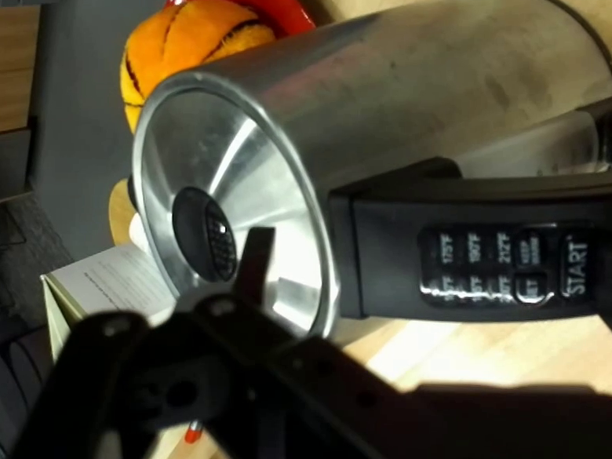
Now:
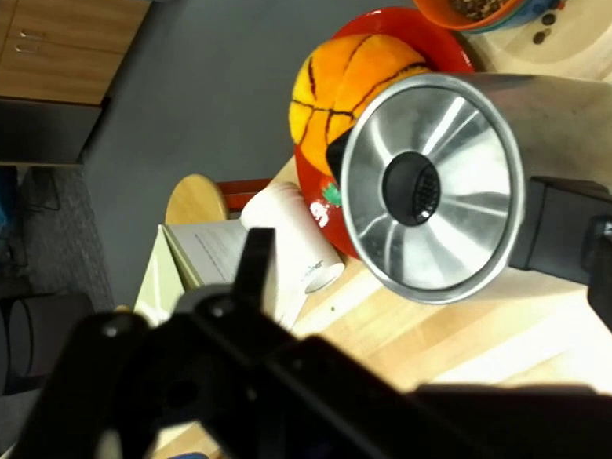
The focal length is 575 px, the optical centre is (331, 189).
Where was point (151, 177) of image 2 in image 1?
[102, 184]
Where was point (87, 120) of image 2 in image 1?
[20, 145]
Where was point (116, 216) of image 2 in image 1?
[81, 232]
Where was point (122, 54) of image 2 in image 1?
[30, 68]
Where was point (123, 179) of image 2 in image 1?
[76, 194]
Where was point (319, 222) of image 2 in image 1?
hidden
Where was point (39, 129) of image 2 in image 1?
out of view
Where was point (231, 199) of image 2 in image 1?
hidden
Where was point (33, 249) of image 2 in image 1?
[15, 287]
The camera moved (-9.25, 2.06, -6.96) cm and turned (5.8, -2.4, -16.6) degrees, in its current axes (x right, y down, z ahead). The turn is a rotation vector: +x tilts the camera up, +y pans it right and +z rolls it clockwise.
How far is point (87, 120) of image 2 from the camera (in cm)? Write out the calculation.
Match in image 1: (20, 145)
Lens distortion: small
Without the rotation = (20, 145) rotated by (-5.8, 2.4, 16.6) degrees = (69, 122)
Shift in x = 69 − 87 = -18 px
Pixels from centre = 69 − 331 = -262 px
Depth = (focal length × move right − pixels from centre × move ahead) / shift = (575 × (-9.25) − (-262) × (-6.96)) / (-18) = (-5318.75 − 1823.52) / (-18) = -7142.27 / (-18) = 396.8 cm
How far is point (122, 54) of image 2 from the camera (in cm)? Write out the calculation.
Match in image 1: (30, 68)
Lens distortion: small
Without the rotation = (30, 68) rotated by (-5.8, 2.4, 16.6) degrees = (103, 55)
Shift in x = 103 − 122 = -19 px
Pixels from centre = 103 − 331 = -228 px
Depth = (focal length × move right − pixels from centre × move ahead) / shift = (575 × (-9.25) − (-228) × (-6.96)) / (-19) = (-5318.75 − 1586.88) / (-19) = -6905.63 / (-19) = 363.5 cm
